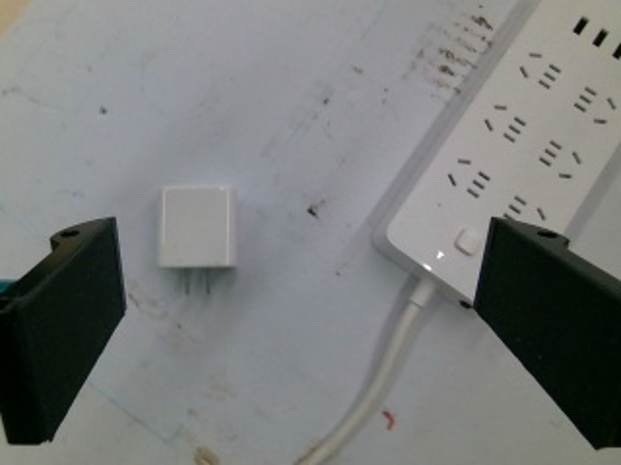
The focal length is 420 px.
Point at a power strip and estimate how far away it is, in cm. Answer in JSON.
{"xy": [522, 155], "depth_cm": 24.9}
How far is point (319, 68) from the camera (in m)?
0.29
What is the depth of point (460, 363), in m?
0.26
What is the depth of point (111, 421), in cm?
25.4
